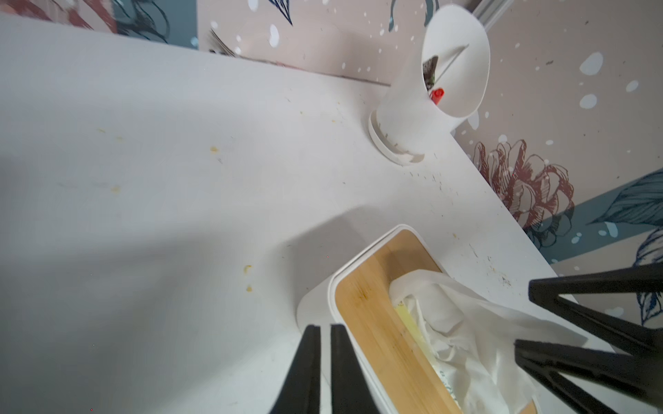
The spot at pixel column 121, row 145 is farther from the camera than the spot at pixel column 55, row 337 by 0.069 metres.
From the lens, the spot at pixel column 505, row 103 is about 0.543 metres away.
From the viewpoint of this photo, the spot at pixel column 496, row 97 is 0.556 metres away.
